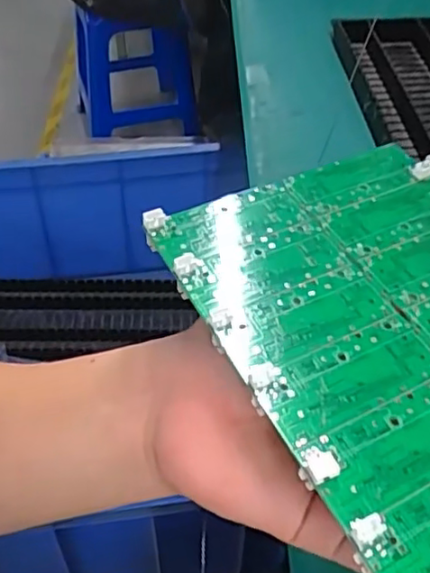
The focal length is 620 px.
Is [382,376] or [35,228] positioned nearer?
[382,376]

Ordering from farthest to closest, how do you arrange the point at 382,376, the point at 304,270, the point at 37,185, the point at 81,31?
1. the point at 81,31
2. the point at 37,185
3. the point at 304,270
4. the point at 382,376

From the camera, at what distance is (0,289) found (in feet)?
3.27

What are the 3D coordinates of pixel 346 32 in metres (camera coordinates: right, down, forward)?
(0.158, -0.306, 0.741)

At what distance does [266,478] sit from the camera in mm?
230

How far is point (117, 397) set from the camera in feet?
0.86

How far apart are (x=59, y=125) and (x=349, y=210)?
1928 mm

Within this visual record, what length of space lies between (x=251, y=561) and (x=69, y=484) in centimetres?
87.2

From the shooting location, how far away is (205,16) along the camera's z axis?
4.735 feet

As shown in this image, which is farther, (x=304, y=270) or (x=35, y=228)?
(x=35, y=228)

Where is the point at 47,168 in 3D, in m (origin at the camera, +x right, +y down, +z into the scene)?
(-0.237, -0.167, 0.863)

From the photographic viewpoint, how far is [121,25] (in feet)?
4.99

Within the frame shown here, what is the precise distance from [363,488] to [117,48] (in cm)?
192.7

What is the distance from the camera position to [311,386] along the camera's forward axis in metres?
0.21

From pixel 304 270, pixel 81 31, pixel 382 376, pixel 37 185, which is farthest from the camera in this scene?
pixel 81 31

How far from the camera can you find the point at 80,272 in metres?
1.00

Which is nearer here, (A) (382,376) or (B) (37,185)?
(A) (382,376)

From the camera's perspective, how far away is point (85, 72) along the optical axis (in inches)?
71.39

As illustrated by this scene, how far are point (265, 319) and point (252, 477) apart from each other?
5.7 cm

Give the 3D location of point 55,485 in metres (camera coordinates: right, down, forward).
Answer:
(-0.072, 0.089, 0.283)

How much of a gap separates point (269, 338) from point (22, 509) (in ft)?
0.54

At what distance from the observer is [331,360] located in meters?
0.22

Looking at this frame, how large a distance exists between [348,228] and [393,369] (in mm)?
69
